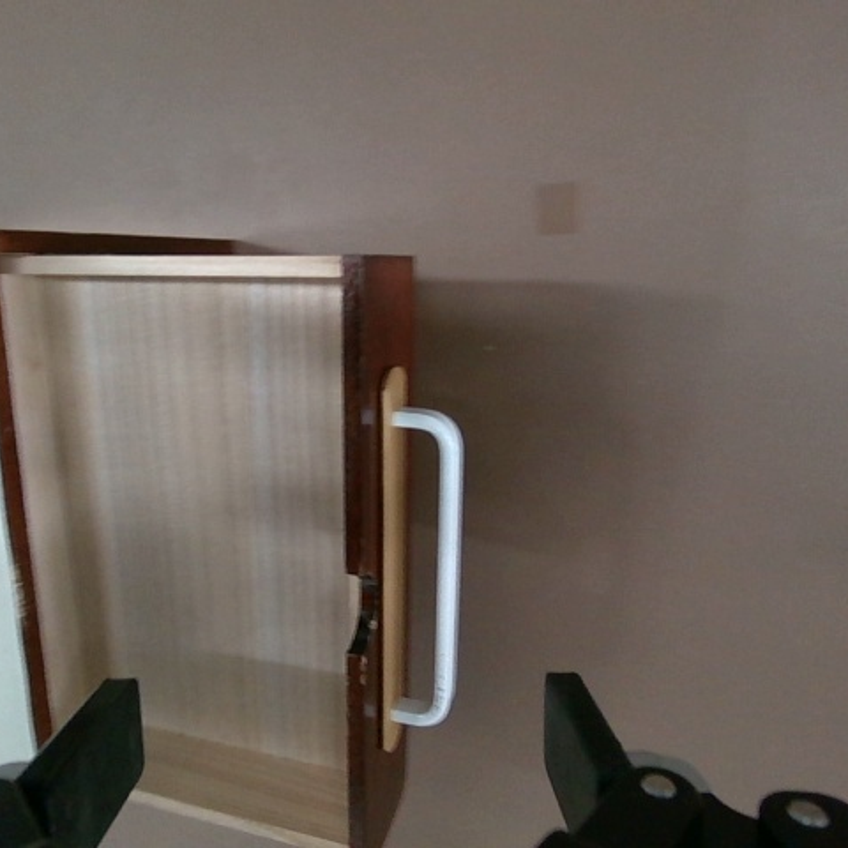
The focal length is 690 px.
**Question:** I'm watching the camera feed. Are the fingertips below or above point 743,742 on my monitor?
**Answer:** above

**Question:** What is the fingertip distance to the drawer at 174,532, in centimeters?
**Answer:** 27.5 cm

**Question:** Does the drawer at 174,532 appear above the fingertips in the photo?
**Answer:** yes

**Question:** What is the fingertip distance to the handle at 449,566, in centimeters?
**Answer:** 19.0 cm

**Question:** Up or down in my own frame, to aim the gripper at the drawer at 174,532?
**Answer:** down

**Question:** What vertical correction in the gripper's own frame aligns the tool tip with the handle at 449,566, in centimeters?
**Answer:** 4.5 cm down

